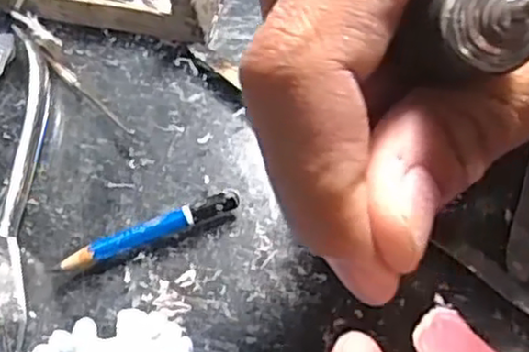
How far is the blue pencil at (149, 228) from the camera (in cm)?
24.7
